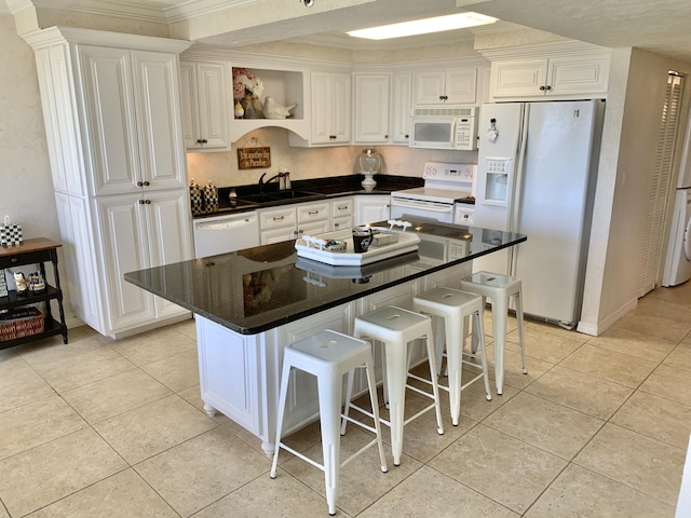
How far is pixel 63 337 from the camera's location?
3988 mm

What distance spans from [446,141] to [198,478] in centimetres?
380

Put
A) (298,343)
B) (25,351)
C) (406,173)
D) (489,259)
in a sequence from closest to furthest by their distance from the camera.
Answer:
1. (298,343)
2. (25,351)
3. (489,259)
4. (406,173)

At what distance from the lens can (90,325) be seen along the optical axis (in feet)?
13.4

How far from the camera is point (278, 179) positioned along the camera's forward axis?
538 centimetres

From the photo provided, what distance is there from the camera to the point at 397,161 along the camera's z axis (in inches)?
235

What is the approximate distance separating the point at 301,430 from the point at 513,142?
109 inches

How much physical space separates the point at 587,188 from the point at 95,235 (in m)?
3.64

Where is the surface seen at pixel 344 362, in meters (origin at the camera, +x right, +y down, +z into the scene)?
(0.00, 0.44, 2.19)

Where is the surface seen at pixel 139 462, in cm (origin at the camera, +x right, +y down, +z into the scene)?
(-102, 101, 257)

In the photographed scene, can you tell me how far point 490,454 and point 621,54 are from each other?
288cm

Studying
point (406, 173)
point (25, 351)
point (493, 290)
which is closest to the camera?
point (493, 290)

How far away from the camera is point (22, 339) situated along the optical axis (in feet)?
12.2

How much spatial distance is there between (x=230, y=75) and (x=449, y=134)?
2.11 metres

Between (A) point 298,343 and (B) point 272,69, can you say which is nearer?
(A) point 298,343

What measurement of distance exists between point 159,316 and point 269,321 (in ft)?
8.18

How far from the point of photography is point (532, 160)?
4105 millimetres

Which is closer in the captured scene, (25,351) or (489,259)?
(25,351)

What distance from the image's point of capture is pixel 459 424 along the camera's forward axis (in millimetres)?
2875

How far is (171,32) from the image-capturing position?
396 centimetres

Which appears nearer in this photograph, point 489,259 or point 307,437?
point 307,437

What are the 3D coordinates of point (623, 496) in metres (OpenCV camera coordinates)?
(1.25, 1.07, 2.33)

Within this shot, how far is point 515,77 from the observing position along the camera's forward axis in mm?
4191
